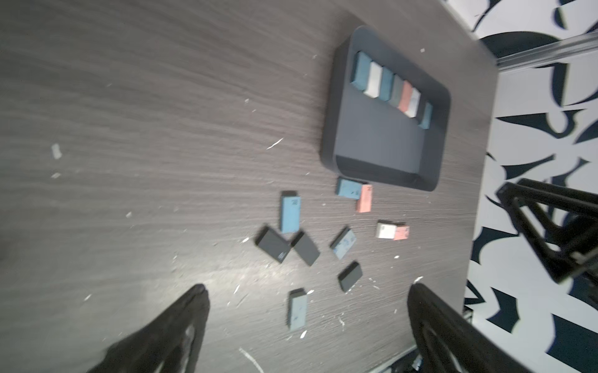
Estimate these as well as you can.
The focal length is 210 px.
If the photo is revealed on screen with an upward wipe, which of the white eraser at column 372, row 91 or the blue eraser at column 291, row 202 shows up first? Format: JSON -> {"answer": "the blue eraser"}
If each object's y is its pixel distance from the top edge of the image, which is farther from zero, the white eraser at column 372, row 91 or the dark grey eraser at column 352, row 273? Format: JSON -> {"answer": "the dark grey eraser"}
